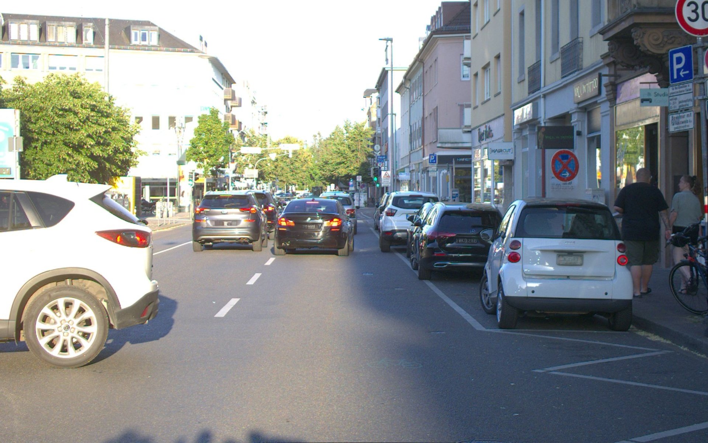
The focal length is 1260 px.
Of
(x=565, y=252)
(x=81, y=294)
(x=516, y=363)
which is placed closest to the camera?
(x=81, y=294)

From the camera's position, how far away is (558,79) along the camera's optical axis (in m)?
37.5

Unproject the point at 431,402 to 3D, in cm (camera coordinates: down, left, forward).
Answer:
(142, -62, 972)

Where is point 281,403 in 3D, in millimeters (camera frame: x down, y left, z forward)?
(1405, 530, 9607)

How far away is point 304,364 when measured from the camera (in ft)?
38.7

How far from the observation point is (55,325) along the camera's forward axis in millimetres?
10887

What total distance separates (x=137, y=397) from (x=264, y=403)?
1.09m

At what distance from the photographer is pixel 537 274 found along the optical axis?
48.5 ft

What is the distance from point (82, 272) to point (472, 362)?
12.6 feet

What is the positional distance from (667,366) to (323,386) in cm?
376

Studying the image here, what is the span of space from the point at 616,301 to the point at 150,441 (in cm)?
796

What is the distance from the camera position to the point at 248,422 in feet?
28.8

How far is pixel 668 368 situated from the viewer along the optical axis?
11.9 meters

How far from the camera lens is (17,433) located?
328 inches

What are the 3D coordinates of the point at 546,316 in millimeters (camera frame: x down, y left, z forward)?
(1173, -2309, 14995)

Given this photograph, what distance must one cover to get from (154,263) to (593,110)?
22.9 metres

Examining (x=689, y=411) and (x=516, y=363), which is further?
(x=516, y=363)

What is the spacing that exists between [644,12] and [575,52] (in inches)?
469

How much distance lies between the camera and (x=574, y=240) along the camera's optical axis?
1472 centimetres

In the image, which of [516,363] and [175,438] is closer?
[175,438]

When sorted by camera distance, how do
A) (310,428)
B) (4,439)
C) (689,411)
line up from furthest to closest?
(689,411)
(310,428)
(4,439)

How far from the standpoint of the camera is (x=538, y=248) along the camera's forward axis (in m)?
14.8
